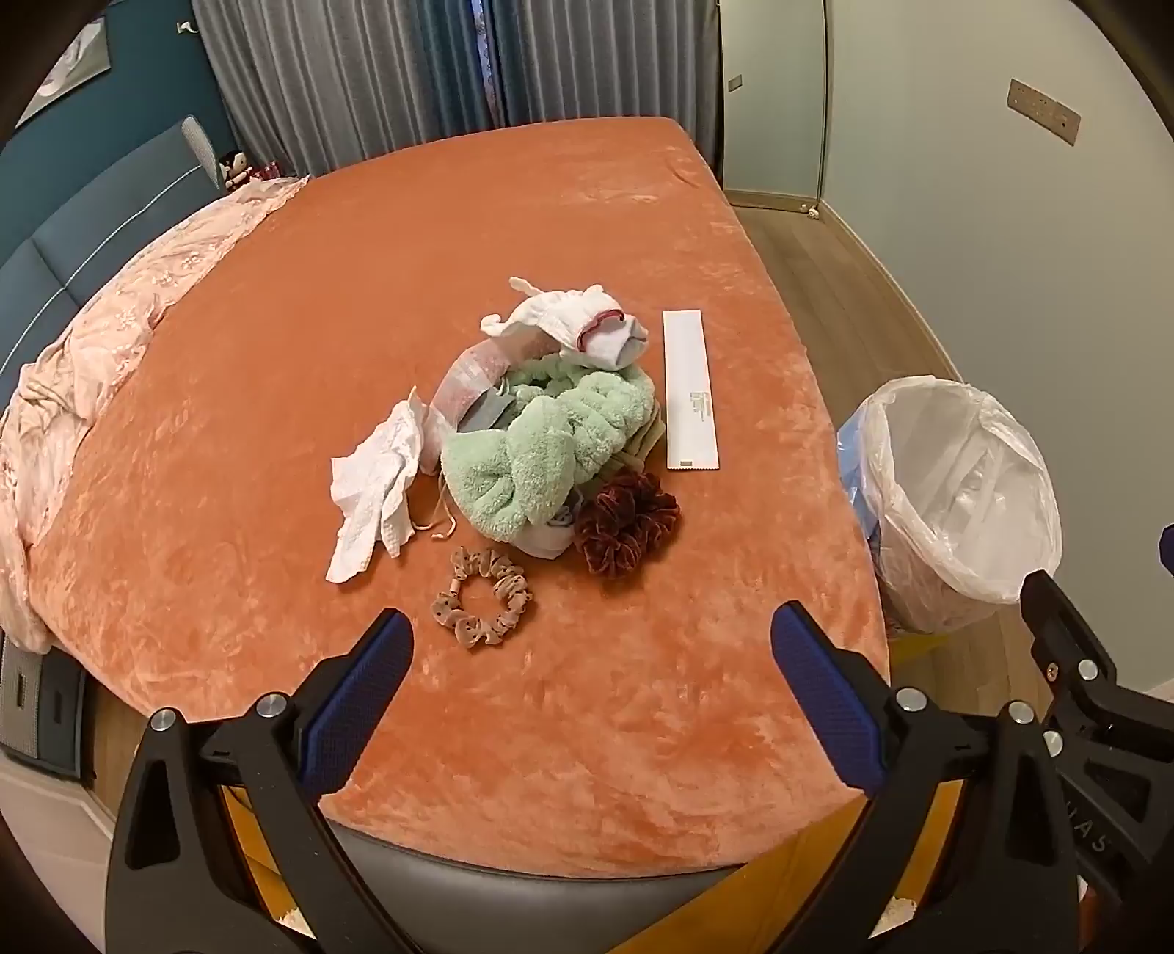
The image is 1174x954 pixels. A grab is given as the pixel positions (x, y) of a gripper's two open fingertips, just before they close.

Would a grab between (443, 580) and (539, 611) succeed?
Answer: Yes

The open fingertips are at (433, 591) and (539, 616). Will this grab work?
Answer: Yes

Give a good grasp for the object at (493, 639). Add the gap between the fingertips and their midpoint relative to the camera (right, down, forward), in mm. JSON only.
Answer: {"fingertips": [[431, 594], [540, 609]], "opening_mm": 87, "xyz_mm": [-77, 92, 318]}

